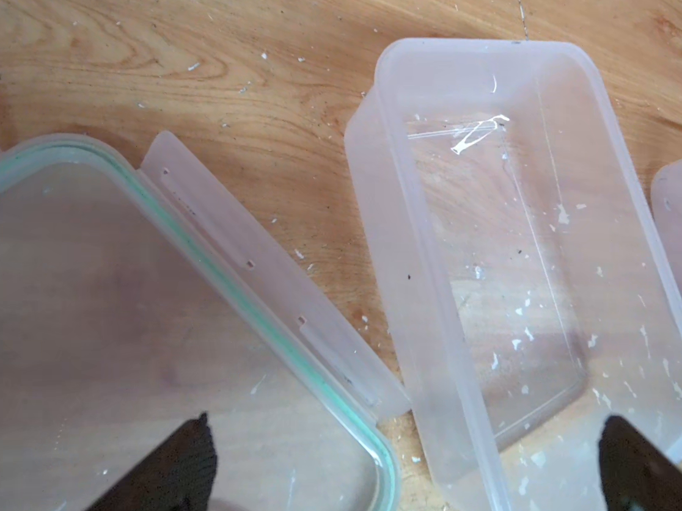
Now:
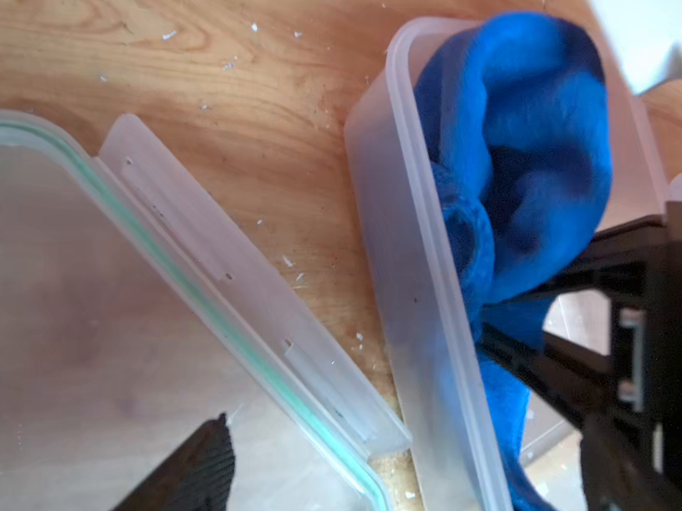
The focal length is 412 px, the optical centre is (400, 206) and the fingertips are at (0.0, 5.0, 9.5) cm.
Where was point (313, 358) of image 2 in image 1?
[324, 333]
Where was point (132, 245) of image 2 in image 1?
[170, 241]
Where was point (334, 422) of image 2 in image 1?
[344, 390]
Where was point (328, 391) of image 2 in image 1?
[338, 360]
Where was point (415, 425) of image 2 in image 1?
[417, 394]
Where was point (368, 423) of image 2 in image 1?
[374, 388]
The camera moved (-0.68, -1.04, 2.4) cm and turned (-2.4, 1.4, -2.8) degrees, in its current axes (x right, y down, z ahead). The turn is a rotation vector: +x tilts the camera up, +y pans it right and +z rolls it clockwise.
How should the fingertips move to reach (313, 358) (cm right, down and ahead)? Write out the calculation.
Match in image 1: (324, 333)
Lens distortion: small
Without the rotation = (324, 333) rotated by (2.4, -1.4, 2.8) degrees = (309, 311)
Parallax in y = 311 - 358 = -47 px
Pixels from centre = 311 - 206 = 105 px
Depth = (focal length · move down - pixels from centre · move ahead) / parallax = (412 · (-1.04) - 105 · 2.4) / (-47) = (-428.48 - 252) / (-47) = -680.48 / (-47) = 14.5 cm
Right of the camera ≈ -3.1 cm
Down from the camera ≈ 5.0 cm
Offset = (right, down, depth) - fingertips = (-3.1, 5.0, 14.5) - (0.0, 5.0, 9.5) = (-3.1, 0.0, 5.0) cm
Is that point where the fingertips would close? no
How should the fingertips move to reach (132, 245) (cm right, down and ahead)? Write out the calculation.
Match in image 1: (170, 241)
Lens distortion: small
Without the rotation = (170, 241) rotated by (2.4, -1.4, 2.8) degrees = (156, 212)
Parallax in y = 212 - 245 = -33 px
Pixels from centre = 212 - 206 = 6 px
Depth = (focal length · move down - pixels from centre · move ahead) / parallax = (412 · (-1.04) - 6 · 2.4) / (-33) = (-428.48 - 14.4) / (-33) = -442.88 / (-33) = 13.4 cm
Right of the camera = (x - centre x) · depth / focal length = (132 - 400) · 13.4 / 412 = -8.7 cm
Down from the camera = (y - centre y) · depth / focal length = (245 - 206) · 13.4 / 412 = 1.3 cm
Offset = (right, down, depth) - fingertips = (-8.7, 1.3, 13.4) - (0.0, 5.0, 9.5) = (-8.7, -3.7, 3.9) cm
Is that point where the fingertips would close? no
